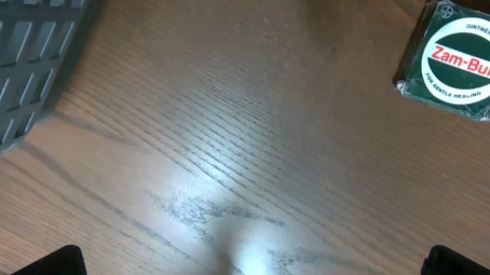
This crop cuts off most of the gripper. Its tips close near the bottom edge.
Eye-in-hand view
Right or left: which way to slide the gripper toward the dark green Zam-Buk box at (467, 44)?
right
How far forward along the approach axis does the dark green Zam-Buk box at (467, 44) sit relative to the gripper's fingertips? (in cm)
16.0
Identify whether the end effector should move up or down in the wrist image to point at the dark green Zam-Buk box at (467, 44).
up
